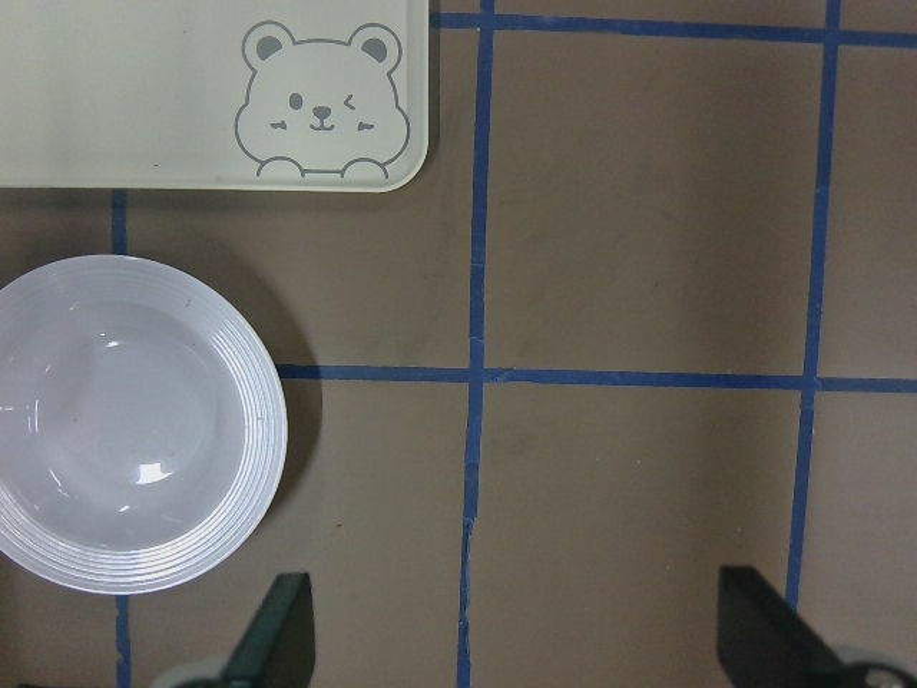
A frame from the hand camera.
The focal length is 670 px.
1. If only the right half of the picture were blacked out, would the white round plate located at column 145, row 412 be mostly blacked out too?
no
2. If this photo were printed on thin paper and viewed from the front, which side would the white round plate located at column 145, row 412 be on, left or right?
left
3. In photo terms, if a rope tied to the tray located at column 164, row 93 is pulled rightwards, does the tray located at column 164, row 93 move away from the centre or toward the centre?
toward the centre
